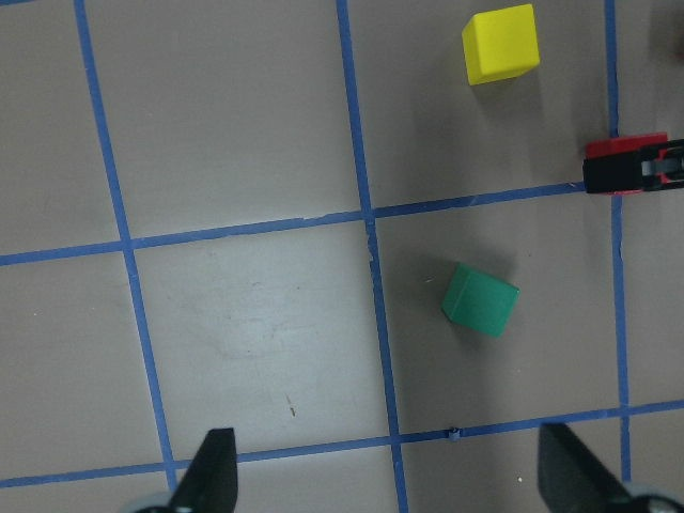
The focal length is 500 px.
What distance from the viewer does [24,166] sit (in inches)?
18.84

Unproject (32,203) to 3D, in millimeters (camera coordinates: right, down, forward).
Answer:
(-306, -54, 484)

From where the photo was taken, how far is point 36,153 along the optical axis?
47.7 cm

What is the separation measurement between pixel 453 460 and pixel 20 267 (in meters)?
0.486

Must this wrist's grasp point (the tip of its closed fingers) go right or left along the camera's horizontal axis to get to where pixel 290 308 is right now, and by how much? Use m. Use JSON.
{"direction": "left", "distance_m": 0.068}

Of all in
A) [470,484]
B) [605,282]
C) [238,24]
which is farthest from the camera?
[470,484]

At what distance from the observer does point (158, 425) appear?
0.520 meters

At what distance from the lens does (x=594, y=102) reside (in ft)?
1.541

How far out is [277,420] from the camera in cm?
52.0

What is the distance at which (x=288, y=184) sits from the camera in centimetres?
48.2

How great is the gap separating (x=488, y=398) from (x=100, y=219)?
432mm

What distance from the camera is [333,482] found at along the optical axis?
20.89 inches

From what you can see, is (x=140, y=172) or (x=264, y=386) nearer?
(x=140, y=172)

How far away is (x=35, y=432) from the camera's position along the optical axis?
1.710 feet

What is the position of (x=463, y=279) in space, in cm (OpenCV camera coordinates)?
(10.9, 1.9, 45.8)

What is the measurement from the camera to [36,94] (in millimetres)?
468

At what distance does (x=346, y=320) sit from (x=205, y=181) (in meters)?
0.195

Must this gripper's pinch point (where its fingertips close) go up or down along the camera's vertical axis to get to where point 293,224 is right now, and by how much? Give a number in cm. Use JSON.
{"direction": "up", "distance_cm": 9.1}

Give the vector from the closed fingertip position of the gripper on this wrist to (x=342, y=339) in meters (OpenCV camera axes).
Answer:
(-0.015, 0.025, 0.346)

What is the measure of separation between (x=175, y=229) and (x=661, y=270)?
1.591 ft

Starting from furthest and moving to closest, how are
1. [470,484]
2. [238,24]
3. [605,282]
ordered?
[470,484], [605,282], [238,24]

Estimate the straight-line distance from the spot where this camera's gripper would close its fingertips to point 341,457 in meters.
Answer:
0.397

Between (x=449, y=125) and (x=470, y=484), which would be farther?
(x=470, y=484)

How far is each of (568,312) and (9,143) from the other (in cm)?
57.4

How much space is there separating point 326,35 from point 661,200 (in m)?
0.360

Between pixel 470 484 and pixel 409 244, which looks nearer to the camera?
pixel 409 244

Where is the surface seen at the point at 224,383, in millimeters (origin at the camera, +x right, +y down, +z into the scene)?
(-124, 129, 513)
